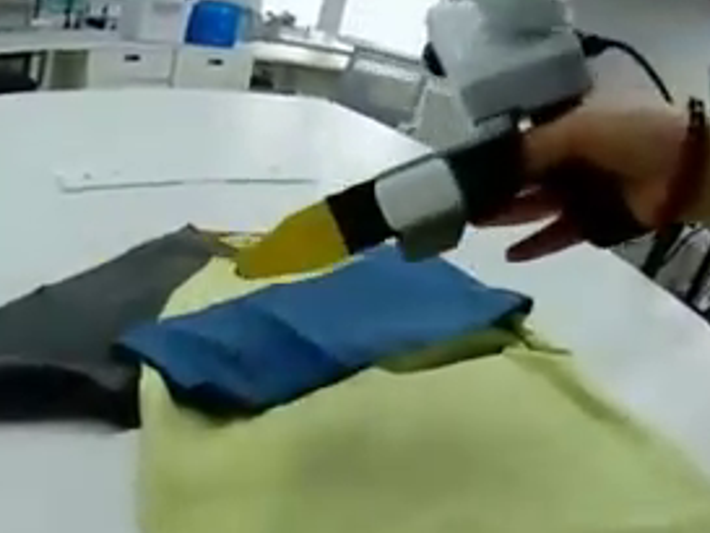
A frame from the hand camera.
<question>How much deeper does point (492, 250) sit in the image than point (357, 370)? A rough figure will do. Spell it out.</question>
<answer>Twelve inches</answer>
<question>Checking: how far is point (191, 16) from my camera right now? A rough figure will do. Spell it out.</question>
<answer>Ninety-nine inches</answer>
<question>Which has the larger distance to the camera, point (284, 201) or point (495, 97)?</question>
<answer>Point (284, 201)</answer>
<question>What's the camera depth reading for point (128, 419)? A rough figure will do. Spell it out.</question>
<answer>Ten inches</answer>
<question>the depth at point (1, 482)? A rough figure will do. Spell it out.</question>
<answer>Seven inches</answer>
